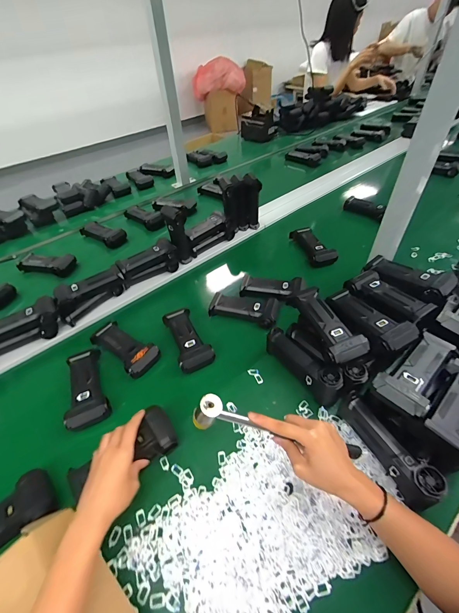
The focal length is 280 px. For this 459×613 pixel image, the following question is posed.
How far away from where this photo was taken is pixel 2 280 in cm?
81.0

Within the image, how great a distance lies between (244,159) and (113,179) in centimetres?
77.8

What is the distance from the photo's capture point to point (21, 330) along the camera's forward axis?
1.970ft

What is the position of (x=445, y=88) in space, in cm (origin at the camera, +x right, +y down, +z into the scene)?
(32.6, -32.9, 42.2)

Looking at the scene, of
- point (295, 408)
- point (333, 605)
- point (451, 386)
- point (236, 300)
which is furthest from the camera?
point (236, 300)

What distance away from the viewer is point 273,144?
1.62 metres

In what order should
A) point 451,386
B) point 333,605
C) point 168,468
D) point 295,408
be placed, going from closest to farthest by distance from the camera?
1. point 333,605
2. point 451,386
3. point 168,468
4. point 295,408

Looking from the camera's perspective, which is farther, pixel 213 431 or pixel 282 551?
pixel 213 431

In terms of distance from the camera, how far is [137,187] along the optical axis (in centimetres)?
118.6

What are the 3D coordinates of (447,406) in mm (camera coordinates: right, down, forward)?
(289, 132, 371)

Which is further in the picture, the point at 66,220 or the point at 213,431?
the point at 66,220

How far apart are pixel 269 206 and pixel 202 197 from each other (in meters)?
0.32

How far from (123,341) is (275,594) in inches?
18.70

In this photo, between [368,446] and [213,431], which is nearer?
[368,446]

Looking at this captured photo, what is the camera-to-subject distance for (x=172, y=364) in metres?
0.60

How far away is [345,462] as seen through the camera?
0.35 metres

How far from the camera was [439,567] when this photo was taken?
0.31m

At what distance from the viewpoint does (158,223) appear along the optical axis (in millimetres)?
957

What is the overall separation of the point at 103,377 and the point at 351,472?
480mm

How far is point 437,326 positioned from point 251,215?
0.59 m

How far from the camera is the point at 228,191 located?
79.4 centimetres

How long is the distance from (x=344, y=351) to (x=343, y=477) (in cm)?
17.9

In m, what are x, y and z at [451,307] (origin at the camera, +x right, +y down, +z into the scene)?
(0.441, 0.001, 0.556)
